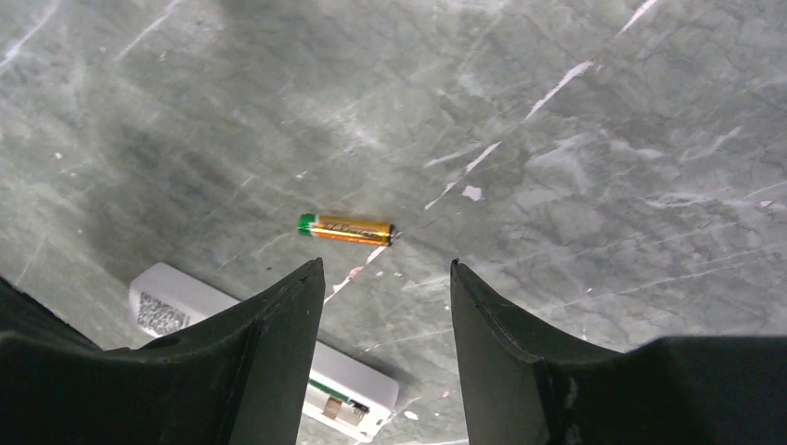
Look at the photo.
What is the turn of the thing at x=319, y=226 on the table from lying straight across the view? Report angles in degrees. 0°
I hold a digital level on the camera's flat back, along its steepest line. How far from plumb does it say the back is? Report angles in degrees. 61°
